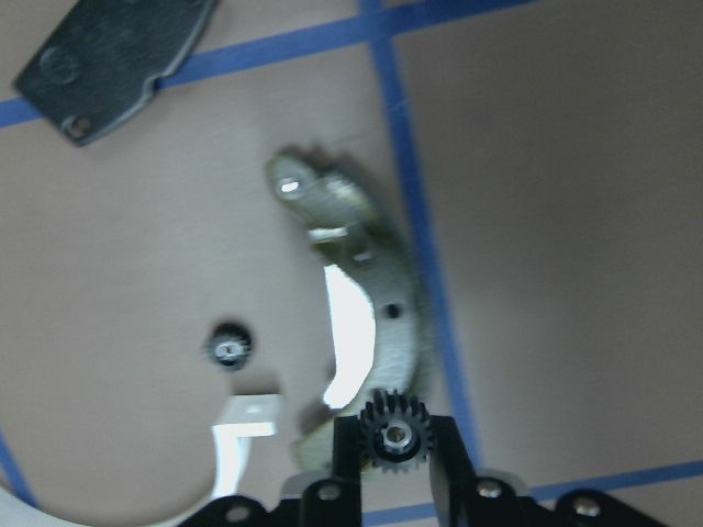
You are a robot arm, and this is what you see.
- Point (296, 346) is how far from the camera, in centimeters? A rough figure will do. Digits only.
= 24
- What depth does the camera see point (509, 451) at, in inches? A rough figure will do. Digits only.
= 10
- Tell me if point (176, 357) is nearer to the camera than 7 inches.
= no
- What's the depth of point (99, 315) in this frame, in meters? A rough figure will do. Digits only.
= 0.24
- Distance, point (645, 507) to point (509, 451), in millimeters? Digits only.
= 81
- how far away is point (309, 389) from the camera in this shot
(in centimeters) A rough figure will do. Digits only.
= 25
